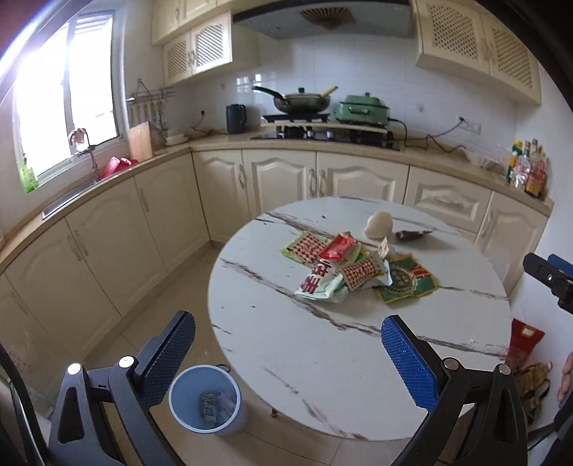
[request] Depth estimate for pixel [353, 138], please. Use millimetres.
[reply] ~1013 millimetres
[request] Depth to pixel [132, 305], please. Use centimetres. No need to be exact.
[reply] ~116 centimetres
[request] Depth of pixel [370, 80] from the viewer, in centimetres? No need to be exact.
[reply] ~111 centimetres
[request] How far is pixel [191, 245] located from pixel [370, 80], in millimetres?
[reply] ~1657 millimetres
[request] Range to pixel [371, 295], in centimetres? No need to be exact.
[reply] ~32 centimetres
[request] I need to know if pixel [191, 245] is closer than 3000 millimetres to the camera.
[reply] yes
